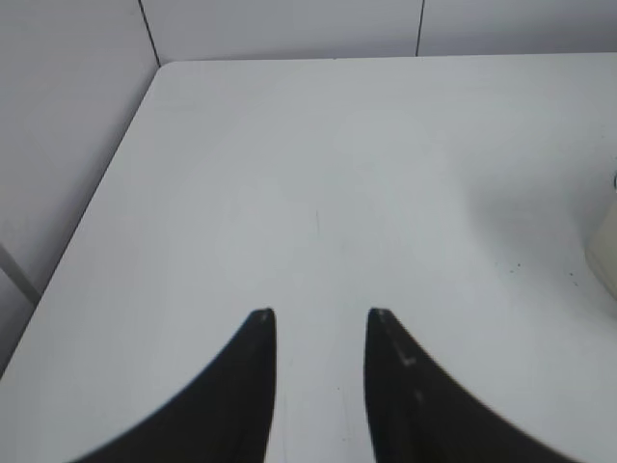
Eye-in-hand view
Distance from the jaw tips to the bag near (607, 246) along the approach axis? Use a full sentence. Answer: To be level with the bag near (607, 246), the gripper must still advance 0.260 m.
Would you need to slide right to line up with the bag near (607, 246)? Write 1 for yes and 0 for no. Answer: 1
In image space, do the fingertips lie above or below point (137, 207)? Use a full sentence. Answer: In the picture, the fingertips are below point (137, 207).
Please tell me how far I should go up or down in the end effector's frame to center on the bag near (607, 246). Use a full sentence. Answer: The TCP, moving up or down in the gripper's own frame to center on the bag near (607, 246), needs to go 0.093 m down.
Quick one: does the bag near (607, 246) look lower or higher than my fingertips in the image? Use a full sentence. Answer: The bag near (607, 246) is higher in the image.
